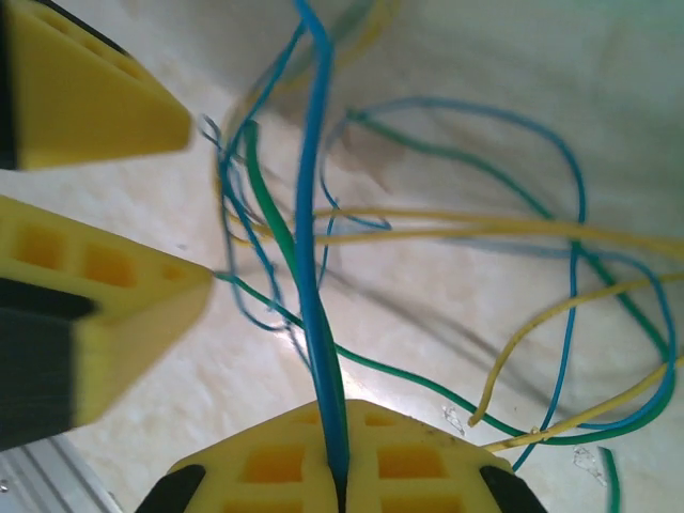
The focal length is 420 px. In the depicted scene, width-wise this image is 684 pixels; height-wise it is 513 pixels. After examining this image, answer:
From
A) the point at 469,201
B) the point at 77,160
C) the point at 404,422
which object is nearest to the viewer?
the point at 404,422

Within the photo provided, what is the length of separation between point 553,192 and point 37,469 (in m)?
0.394

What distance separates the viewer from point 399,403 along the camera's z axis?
0.638 ft

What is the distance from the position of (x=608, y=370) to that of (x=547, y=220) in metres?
0.062

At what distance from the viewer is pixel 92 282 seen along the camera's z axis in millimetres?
77

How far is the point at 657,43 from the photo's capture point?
0.500 feet

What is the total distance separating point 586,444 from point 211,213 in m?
0.213

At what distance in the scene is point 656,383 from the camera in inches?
6.01

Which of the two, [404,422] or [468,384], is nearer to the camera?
[404,422]

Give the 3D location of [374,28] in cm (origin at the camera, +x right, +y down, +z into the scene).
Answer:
(1.5, -11.1, 19.9)

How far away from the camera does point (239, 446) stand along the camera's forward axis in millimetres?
71

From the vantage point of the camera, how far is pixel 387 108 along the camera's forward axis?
19.7 centimetres

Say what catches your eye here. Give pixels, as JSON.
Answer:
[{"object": "blue cable", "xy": [306, 214]}]

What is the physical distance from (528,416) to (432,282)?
6.7 cm

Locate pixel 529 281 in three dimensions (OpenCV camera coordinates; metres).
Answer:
(0.077, 0.008, 0.171)

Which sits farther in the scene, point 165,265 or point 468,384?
point 468,384

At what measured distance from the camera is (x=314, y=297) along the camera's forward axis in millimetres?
61

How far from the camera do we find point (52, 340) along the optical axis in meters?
0.068
